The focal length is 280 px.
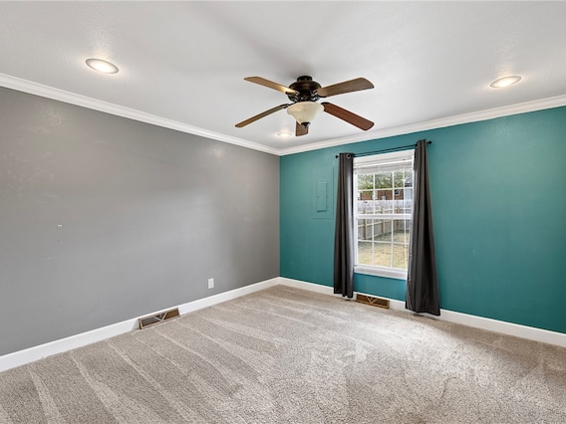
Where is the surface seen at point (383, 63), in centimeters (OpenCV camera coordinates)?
(75, -111, 210)

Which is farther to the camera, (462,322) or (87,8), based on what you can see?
(462,322)

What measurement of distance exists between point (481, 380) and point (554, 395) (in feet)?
1.42

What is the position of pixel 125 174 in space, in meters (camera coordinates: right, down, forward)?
(-1.74, -0.41, 3.12)

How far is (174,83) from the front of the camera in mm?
2442

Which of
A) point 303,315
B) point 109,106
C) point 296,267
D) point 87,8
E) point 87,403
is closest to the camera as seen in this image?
point 87,8

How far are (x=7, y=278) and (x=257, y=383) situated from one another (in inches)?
89.3

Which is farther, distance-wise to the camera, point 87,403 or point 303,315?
point 303,315

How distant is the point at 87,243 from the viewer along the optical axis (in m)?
2.84

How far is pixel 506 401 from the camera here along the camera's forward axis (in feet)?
6.38

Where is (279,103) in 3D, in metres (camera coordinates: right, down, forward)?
(-0.03, -1.09, 2.83)

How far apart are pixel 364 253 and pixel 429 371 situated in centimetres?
206

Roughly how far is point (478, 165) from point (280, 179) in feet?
9.78

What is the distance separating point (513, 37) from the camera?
1.77 meters

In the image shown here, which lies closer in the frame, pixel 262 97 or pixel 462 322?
pixel 262 97

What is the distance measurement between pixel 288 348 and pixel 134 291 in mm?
1847

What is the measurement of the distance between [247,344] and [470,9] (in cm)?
304

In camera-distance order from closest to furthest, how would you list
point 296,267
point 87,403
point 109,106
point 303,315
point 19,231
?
point 87,403
point 19,231
point 109,106
point 303,315
point 296,267

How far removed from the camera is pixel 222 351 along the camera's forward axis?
264 centimetres

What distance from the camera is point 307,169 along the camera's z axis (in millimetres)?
4728

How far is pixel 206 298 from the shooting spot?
3.89m

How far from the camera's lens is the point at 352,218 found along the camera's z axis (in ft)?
13.7

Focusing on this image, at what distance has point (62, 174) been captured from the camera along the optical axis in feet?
8.83
